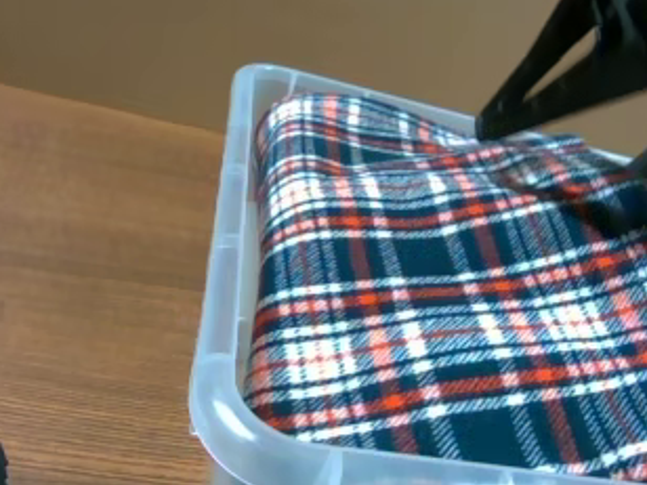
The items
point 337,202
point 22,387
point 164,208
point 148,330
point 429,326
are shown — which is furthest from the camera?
point 164,208

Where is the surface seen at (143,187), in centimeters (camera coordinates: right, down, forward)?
(-12.9, -4.0, 49.6)

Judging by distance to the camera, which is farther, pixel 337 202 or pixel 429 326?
pixel 337 202

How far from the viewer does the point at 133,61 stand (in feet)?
1.86

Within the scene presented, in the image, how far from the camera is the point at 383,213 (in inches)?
11.25

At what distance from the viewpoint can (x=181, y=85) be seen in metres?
0.58

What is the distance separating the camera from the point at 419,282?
0.854 feet

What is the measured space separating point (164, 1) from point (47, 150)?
150 millimetres

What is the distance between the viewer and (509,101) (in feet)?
0.86

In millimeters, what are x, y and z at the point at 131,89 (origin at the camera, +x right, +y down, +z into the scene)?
(-162, -130, 581)

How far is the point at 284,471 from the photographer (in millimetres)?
151

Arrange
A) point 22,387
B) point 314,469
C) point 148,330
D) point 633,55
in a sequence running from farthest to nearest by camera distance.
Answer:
point 148,330 > point 22,387 > point 633,55 > point 314,469

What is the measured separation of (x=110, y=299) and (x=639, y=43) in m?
0.29

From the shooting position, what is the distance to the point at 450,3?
1.819 ft

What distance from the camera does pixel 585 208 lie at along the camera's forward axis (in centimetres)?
28.6

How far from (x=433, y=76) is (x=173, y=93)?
0.23m

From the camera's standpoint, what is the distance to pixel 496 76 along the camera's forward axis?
0.59 metres

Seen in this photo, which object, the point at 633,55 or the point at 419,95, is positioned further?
the point at 419,95

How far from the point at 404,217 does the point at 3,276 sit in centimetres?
23.2

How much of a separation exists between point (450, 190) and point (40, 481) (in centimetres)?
20.8

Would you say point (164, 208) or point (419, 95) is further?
point (419, 95)

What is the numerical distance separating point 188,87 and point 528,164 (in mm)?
358

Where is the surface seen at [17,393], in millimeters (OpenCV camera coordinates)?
(-138, 68, 313)
